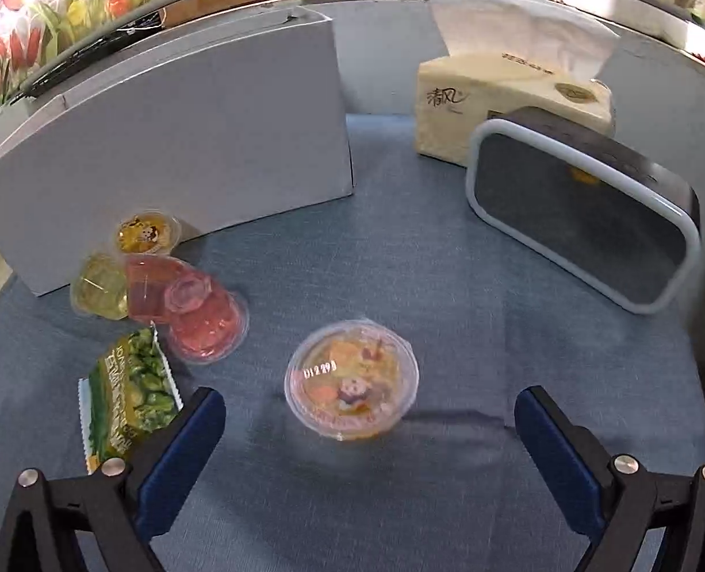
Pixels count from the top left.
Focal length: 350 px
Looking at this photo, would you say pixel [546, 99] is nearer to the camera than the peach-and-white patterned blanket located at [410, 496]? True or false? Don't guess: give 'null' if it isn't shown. null
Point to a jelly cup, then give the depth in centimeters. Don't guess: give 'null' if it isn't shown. [352, 379], 11 cm
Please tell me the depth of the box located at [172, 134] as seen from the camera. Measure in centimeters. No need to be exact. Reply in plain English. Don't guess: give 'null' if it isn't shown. I'd say 17 cm.
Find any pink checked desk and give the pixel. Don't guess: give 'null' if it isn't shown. null
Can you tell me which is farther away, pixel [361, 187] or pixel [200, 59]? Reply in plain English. It's pixel [361, 187].
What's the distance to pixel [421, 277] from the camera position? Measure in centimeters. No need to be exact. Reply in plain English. That's 18 cm.
